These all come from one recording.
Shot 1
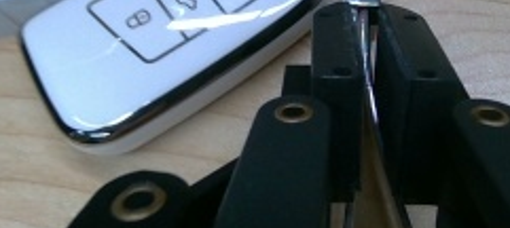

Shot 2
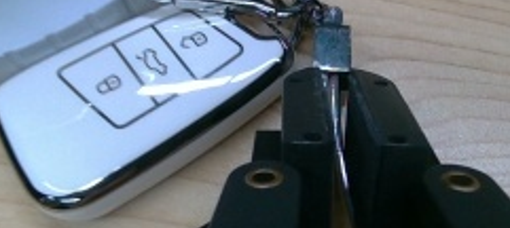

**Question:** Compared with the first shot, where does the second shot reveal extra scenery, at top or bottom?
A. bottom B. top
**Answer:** B. top

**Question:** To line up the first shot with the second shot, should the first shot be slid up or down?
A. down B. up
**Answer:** A. down

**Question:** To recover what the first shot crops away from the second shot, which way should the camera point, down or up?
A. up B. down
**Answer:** A. up

